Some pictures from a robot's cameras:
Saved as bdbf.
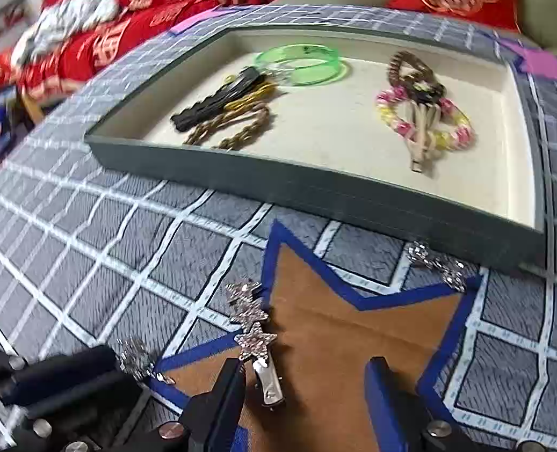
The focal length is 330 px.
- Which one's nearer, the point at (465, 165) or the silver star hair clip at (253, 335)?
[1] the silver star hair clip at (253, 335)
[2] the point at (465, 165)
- 1
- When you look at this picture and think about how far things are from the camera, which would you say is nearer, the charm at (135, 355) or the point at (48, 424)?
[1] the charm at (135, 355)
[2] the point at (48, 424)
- 2
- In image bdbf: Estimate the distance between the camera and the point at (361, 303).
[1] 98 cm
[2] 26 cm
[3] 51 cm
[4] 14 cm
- 4
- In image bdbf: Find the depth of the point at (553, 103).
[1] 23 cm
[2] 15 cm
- 1
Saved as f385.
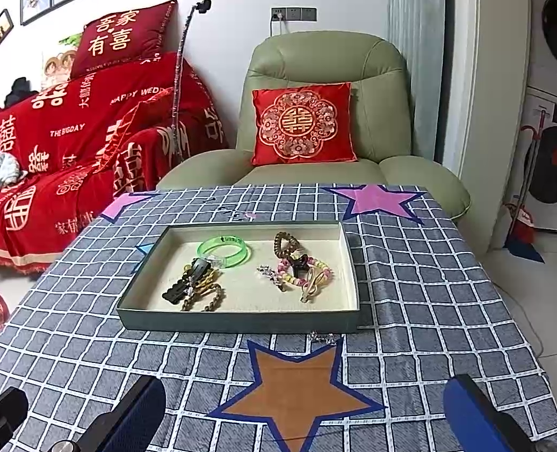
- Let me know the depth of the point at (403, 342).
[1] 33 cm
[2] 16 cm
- 1
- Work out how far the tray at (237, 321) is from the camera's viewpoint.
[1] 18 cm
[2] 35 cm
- 2
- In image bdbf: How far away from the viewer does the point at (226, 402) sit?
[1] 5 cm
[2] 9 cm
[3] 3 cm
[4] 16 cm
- 2
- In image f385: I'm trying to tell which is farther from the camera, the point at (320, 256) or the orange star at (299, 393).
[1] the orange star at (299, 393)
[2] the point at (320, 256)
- 2
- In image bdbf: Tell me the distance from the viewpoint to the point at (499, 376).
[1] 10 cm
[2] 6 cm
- 1
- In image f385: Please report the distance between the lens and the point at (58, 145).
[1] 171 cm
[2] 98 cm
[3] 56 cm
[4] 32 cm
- 1
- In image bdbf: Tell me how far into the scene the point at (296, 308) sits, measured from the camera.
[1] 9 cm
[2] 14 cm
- 2
